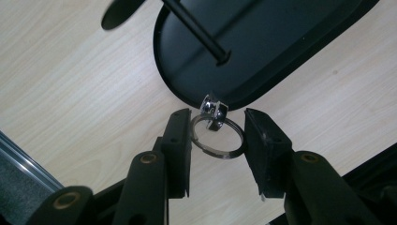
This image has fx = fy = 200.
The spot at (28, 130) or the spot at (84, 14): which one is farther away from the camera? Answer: spot at (28, 130)
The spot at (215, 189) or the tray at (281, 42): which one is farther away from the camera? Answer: spot at (215, 189)
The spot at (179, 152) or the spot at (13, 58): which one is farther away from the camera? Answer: spot at (13, 58)
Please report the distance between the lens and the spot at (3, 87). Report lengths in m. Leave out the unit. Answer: 0.256
